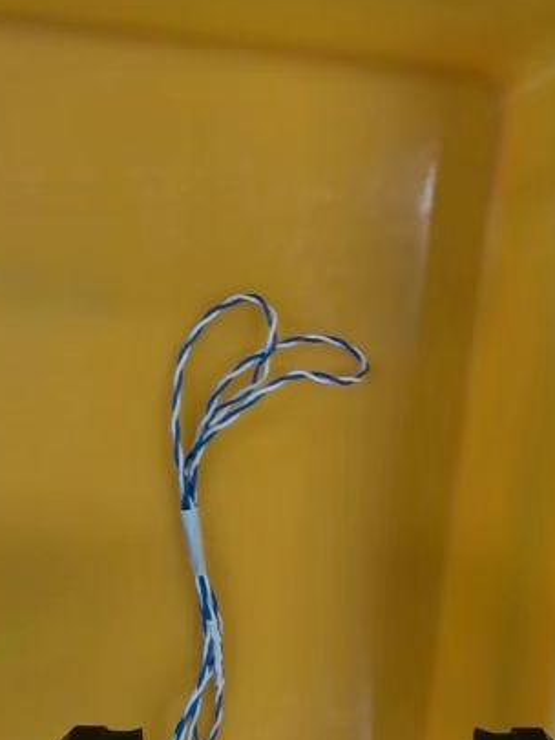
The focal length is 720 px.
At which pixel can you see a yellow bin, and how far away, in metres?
(493,92), 0.199 metres

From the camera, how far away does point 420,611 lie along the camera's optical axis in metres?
0.222

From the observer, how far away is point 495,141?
7.96 inches

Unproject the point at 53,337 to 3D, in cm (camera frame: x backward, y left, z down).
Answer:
(-20.0, 6.1, -0.9)

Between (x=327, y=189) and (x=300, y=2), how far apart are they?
5.0 centimetres

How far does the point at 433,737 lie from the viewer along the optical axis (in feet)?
0.742

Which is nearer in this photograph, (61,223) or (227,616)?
(61,223)

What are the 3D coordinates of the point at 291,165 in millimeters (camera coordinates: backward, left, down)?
(-199, -4, -56)

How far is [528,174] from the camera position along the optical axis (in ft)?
0.612

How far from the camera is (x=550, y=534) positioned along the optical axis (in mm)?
163

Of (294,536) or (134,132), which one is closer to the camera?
(134,132)

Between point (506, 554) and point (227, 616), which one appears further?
point (227, 616)

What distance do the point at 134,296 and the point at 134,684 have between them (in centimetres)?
11.7

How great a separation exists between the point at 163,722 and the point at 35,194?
0.160 meters

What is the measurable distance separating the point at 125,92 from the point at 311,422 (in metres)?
0.102

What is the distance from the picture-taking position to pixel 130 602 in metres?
0.213

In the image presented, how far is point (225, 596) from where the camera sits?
215 millimetres

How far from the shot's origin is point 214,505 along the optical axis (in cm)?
21.1
